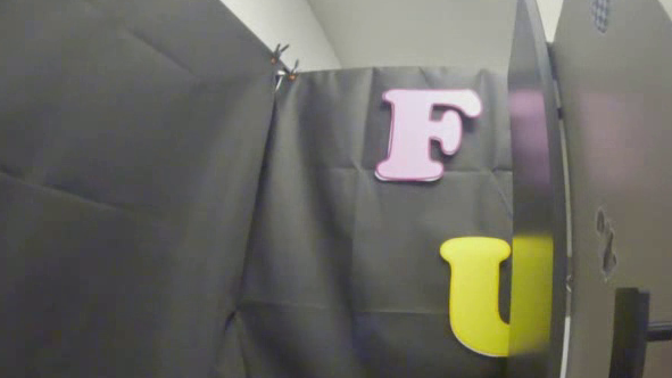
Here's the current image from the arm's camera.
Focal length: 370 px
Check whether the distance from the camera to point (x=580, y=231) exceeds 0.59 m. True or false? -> False.
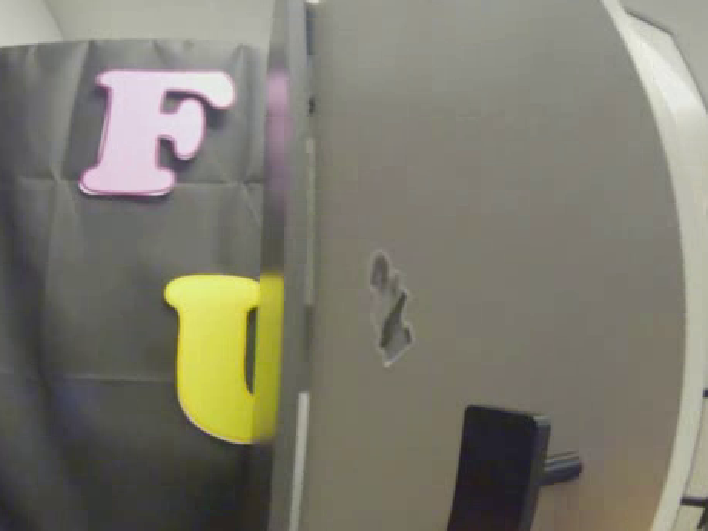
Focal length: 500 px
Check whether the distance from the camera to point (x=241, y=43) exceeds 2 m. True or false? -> False.
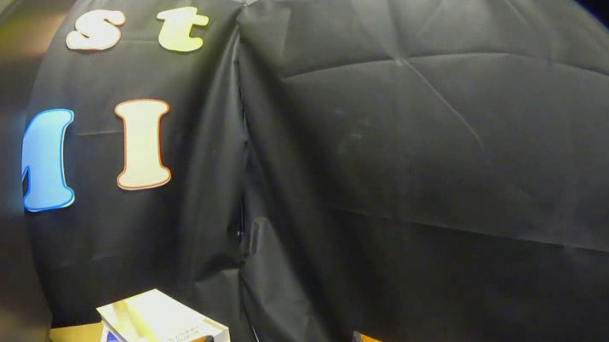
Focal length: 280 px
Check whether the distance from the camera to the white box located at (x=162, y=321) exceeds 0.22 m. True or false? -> True.
